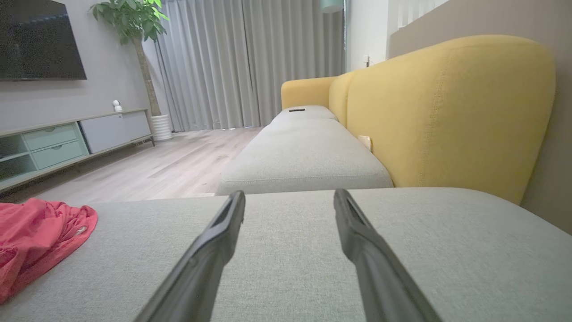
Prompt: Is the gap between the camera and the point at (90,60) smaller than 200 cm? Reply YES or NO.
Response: NO

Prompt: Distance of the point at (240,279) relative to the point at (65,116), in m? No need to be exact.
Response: Estimated: 2.98 m.

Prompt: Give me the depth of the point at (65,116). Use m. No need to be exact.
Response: I'd say 2.13 m.

